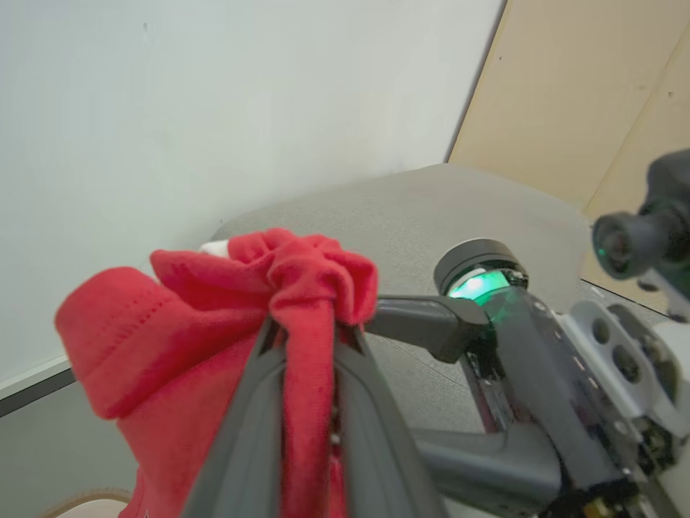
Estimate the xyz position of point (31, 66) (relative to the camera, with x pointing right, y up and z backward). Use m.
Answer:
(-0.378, 0.236, -0.377)

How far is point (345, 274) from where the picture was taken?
0.10m

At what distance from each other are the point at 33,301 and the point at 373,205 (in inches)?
25.86

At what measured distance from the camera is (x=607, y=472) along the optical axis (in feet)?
0.34

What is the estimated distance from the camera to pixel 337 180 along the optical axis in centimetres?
107.8

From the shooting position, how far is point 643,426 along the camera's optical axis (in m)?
0.11

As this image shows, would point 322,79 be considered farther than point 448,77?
No

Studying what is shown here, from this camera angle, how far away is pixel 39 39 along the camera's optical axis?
0.37m

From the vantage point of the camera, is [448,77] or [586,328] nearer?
[586,328]

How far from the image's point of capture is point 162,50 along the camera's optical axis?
19.80 inches

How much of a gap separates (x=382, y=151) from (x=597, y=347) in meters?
1.18

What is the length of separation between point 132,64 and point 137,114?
68mm

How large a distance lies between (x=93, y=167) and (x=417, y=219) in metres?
0.60

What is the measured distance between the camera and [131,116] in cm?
50.3

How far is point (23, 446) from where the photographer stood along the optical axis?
0.49 metres

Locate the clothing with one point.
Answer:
(142, 338)

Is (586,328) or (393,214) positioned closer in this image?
(586,328)

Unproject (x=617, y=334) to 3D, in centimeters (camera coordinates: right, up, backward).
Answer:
(9.1, -2.5, -12.5)
